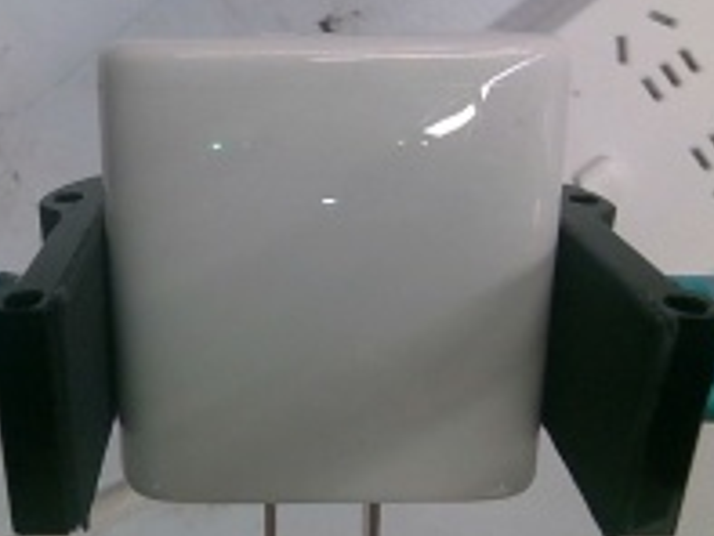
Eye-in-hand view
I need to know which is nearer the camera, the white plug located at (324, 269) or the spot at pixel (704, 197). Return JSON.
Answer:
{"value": "white plug located at (324, 269)"}
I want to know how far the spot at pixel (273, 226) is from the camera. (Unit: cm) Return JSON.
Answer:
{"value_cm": 9}
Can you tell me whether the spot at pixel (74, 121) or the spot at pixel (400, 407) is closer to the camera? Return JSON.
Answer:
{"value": "spot at pixel (400, 407)"}
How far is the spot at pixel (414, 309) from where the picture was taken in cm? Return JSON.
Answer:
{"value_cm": 9}
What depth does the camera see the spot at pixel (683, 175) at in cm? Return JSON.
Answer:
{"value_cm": 24}
